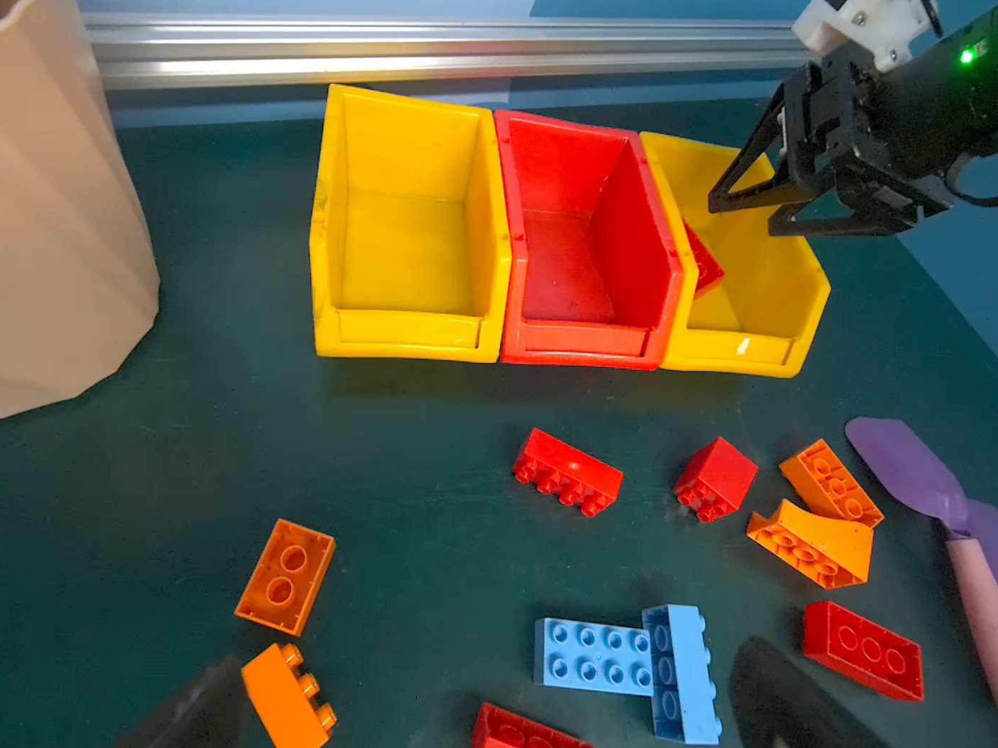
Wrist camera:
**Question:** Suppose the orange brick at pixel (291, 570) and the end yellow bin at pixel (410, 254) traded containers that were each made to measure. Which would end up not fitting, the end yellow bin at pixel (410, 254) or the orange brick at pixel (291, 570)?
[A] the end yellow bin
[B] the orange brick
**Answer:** A

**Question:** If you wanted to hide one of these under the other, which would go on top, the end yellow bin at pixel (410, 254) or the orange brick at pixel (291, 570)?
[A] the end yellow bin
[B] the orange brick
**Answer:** A

